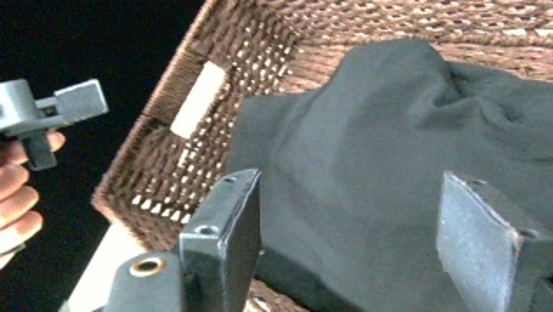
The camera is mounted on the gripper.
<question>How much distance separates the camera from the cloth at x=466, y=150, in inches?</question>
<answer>Around 8 inches.</answer>
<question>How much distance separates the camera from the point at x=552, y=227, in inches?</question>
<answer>Around 6 inches.</answer>
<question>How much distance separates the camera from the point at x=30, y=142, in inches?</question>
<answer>Around 12 inches.</answer>
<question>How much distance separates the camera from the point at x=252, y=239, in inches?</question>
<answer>Around 4 inches.</answer>
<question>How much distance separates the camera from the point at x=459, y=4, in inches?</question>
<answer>Around 11 inches.</answer>
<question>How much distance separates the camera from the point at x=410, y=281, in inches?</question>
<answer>Around 8 inches.</answer>
